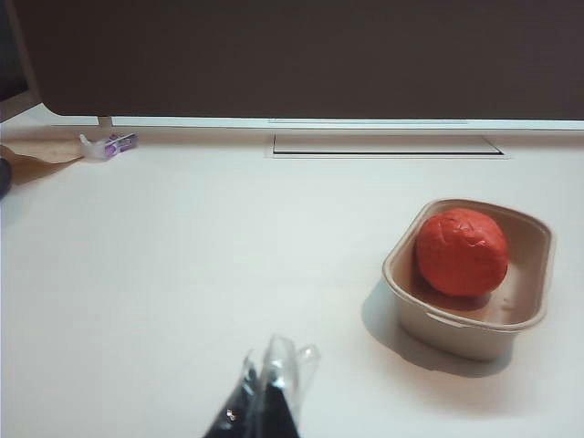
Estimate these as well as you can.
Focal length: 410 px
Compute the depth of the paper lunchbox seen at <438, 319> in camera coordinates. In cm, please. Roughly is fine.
27 cm
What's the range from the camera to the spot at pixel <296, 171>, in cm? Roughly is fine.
62 cm
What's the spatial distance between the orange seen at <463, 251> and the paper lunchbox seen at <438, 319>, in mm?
75 mm
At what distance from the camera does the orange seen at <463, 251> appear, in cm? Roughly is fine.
32 cm
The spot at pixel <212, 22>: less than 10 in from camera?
no
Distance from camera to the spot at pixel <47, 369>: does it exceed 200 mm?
yes
